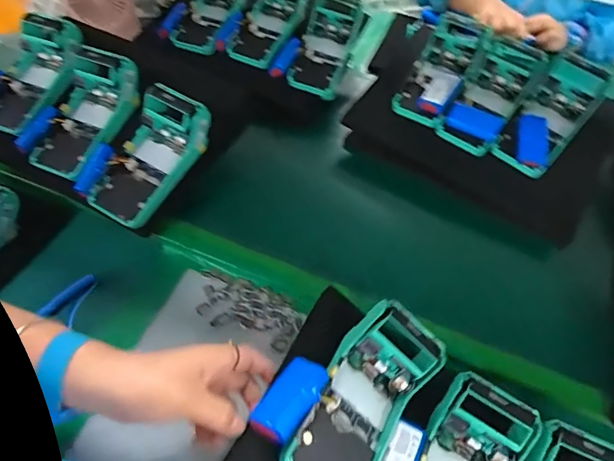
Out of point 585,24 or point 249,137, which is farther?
point 585,24

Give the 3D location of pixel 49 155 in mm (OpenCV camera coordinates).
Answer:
(-317, -92, 529)

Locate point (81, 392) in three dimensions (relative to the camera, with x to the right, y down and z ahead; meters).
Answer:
(-0.159, 0.113, 0.302)

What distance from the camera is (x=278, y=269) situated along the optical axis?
0.530m

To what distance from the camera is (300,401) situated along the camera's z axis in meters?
0.343

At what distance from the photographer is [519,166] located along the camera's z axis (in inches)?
22.63

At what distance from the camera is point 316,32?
0.708 meters

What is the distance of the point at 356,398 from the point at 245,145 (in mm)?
427

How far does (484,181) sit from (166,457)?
55.4cm

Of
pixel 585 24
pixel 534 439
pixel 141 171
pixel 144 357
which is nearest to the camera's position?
pixel 144 357

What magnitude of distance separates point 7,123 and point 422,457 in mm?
616

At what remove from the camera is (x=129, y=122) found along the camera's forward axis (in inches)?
21.06

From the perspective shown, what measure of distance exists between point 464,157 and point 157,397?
1.770 ft

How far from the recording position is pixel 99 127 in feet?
1.820

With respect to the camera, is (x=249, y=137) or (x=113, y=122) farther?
(x=249, y=137)

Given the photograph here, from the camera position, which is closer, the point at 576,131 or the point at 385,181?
the point at 576,131

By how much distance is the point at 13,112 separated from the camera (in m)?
0.562

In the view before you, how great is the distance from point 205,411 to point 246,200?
0.438 meters

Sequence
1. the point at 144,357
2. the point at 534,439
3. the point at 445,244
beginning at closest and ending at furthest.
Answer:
the point at 144,357 → the point at 534,439 → the point at 445,244

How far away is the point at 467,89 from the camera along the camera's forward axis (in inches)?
24.58

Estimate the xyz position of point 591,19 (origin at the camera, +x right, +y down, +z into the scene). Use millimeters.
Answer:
(602, -446, 911)

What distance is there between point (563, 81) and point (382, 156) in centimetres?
26.5

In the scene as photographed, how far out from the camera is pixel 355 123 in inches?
25.91
